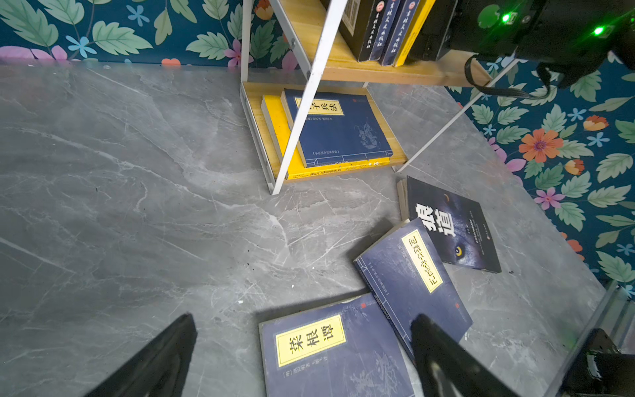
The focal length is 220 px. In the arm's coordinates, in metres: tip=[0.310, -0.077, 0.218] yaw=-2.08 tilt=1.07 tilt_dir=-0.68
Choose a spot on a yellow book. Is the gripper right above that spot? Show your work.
Yellow book: pixel (272, 104)
Spot straight below the gripper: (254, 343)
Offset right in the picture ≈ -0.018 m, after correcting for the viewing angle (in raw pixels, the point is right of the landing spot)
Offset up in the picture ≈ 0.312 m
Picture right, in the arm's axes = (cos(yaw), sin(yaw)) = (cos(-2.08), sin(-2.08)) = (-0.487, -0.873)
Picture up, in the arm's axes = (-sin(yaw), cos(yaw)) = (0.873, -0.487)
Move = offset right · picture right + offset up · picture up = -0.018 · (-0.487, -0.873) + 0.312 · (0.873, -0.487) = (0.281, -0.136) m
New position = tip + move = (0.310, -0.077) + (0.281, -0.136) = (0.591, -0.213) m
Length of the move = √(0.281² + (-0.136)²) = 0.312 m
Lined up (within 0.02 m)? 0.312 ≥ 0.02, so no
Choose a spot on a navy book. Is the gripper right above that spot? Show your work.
Navy book: pixel (331, 352)
Spot straight below the gripper: (254, 343)
Offset right in the picture ≈ 0.093 m
Offset up in the picture ≈ -0.009 m
Picture right, in the arm's axes = (cos(yaw), sin(yaw)) = (cos(-2.08), sin(-2.08)) = (-0.487, -0.873)
Picture up, in the arm's axes = (-sin(yaw), cos(yaw)) = (0.873, -0.487)
Move = offset right · picture right + offset up · picture up = 0.093 · (-0.487, -0.873) + (-0.009) · (0.873, -0.487) = (-0.053, -0.077) m
New position = tip + move = (0.310, -0.077) + (-0.053, -0.077) = (0.257, -0.154) m
Length of the move = √((-0.053)² + (-0.077)²) = 0.093 m
Lined up (within 0.02 m)? 0.093 ≥ 0.02, so no
